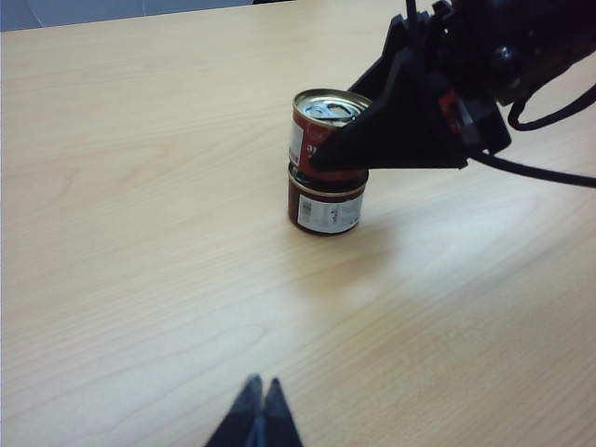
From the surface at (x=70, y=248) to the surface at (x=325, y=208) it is 16.7 centimetres.
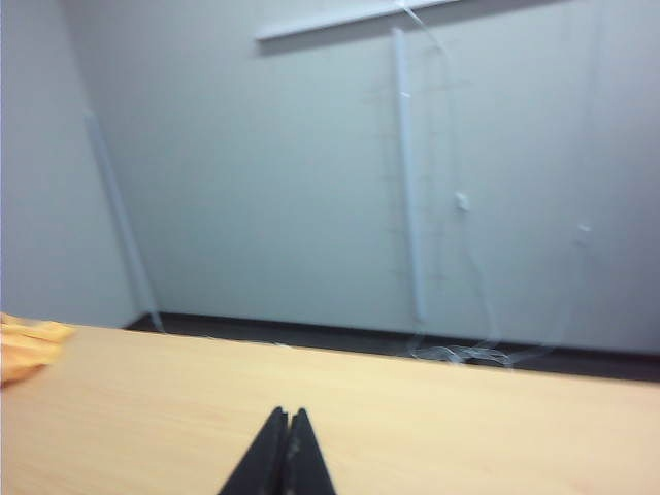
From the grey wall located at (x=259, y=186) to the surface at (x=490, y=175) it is 105.0 centimetres.
